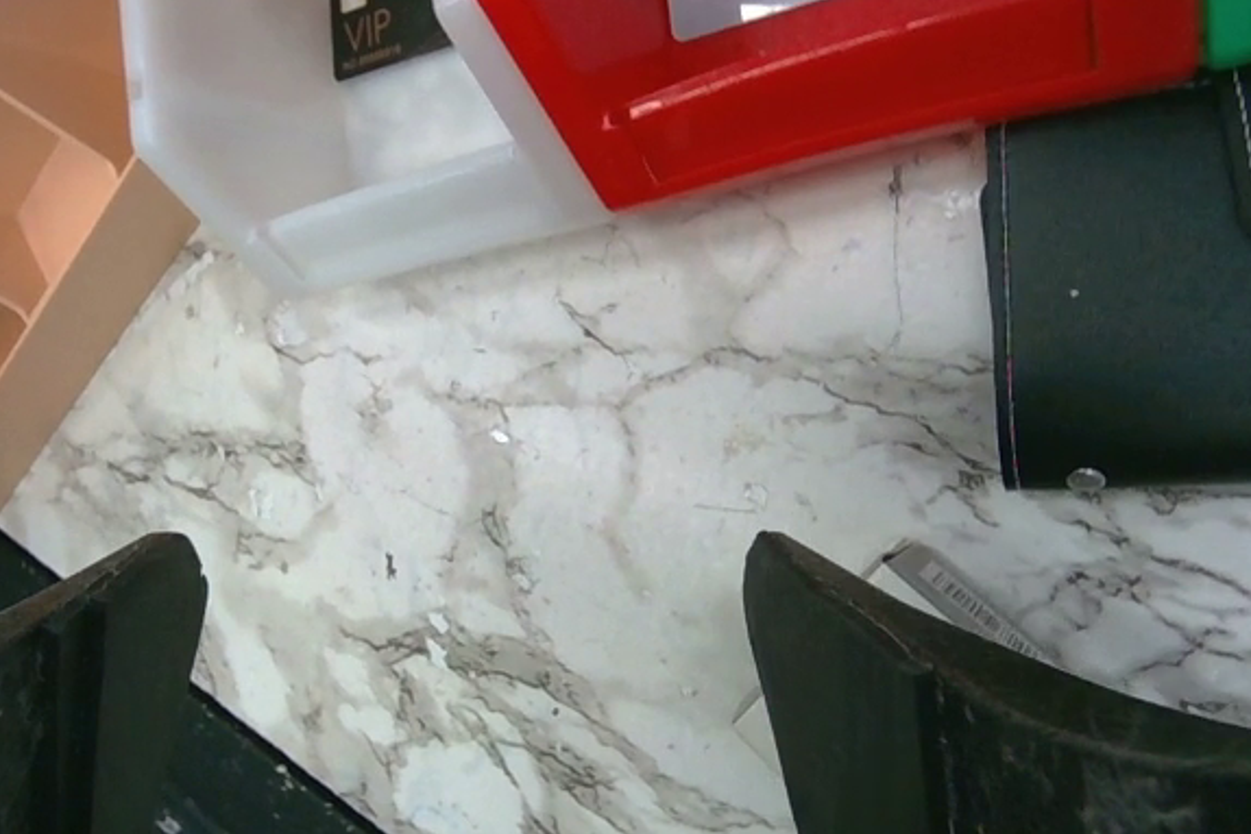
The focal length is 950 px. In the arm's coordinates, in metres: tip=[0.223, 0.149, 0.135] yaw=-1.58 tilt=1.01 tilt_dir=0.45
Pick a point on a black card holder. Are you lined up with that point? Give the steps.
Black card holder: pixel (1206, 205)
Spot straight below the gripper: (750, 494)
Gap right in the picture ≈ 0.097 m
Gap up in the picture ≈ 0.059 m
Picture right, in the arm's axes = (cos(yaw), sin(yaw)) = (cos(-1.58), sin(-1.58)) = (-0.009, -1.000)
Picture up, in the arm's axes = (-sin(yaw), cos(yaw)) = (1.000, -0.009)
Move = gap right × picture right + gap up × picture up = 0.097 × (-0.009, -1.000) + 0.059 × (1.000, -0.009) = (0.058, -0.098) m
Target = tip + move = (0.223, 0.149) + (0.058, -0.098) = (0.281, 0.051) m
Length of the move = √(0.058² + (-0.098)²) = 0.114 m
Lined up (within 0.02 m)? 0.114 ≥ 0.02, so no
